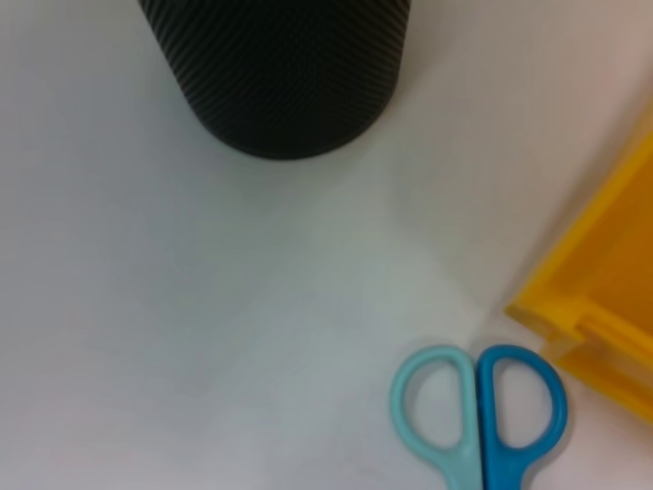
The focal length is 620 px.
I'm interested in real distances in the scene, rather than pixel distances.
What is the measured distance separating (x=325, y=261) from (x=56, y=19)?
136 millimetres

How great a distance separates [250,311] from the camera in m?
0.199

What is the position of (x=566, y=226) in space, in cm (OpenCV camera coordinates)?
(7.7, -0.7, 20.5)

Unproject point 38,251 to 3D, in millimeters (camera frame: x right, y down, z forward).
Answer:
(-97, 2, 206)

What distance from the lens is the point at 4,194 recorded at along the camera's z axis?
0.212 m

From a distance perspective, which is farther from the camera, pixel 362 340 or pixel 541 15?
pixel 541 15

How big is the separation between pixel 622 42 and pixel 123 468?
0.720 ft

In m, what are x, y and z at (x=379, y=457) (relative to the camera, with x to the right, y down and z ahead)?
(0.014, 0.063, 0.186)

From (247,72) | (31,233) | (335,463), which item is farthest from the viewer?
(31,233)

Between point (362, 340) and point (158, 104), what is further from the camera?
point (158, 104)

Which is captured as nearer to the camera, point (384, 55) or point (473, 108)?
point (384, 55)

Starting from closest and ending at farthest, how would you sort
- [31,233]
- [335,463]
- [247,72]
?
1. [247,72]
2. [335,463]
3. [31,233]

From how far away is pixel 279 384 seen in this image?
0.632 feet

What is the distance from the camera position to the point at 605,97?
0.711 ft

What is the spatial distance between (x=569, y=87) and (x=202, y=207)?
13.4cm

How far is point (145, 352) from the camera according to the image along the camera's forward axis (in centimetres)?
19.6

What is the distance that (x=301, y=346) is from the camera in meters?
0.195

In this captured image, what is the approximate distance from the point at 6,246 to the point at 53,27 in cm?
8.4

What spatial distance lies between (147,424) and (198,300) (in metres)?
0.040

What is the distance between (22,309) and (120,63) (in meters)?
0.092

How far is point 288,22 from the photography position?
0.148m

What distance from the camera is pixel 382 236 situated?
0.672 ft

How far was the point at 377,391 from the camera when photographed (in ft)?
0.628
